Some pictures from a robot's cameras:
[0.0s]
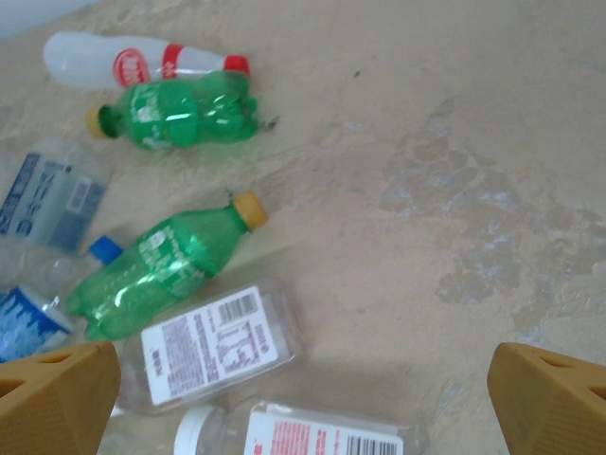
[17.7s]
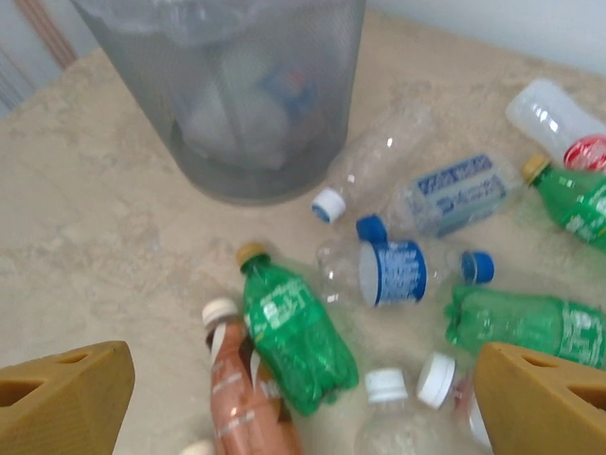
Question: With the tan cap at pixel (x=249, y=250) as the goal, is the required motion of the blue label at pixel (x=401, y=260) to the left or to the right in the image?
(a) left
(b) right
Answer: a

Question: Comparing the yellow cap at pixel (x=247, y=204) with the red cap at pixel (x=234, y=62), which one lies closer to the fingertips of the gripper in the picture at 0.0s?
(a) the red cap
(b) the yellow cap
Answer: b

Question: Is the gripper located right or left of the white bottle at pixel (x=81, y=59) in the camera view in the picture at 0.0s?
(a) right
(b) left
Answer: a

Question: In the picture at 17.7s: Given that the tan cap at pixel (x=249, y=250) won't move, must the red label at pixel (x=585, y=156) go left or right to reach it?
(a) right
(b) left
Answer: b

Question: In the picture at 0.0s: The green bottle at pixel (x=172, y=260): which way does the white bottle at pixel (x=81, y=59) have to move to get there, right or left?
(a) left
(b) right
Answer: b

